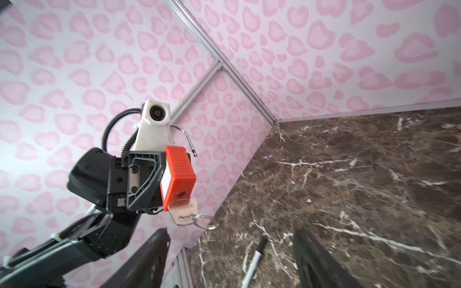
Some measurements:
Operator: left or right: which way must the red plastic padlock @ (178, 174) be moved to line up with the gripper?
Robot: right
Operator: Looking at this photo, which direction (right or left) should the gripper shift to avoid the ringed silver key @ (184, 212)?
Robot: right
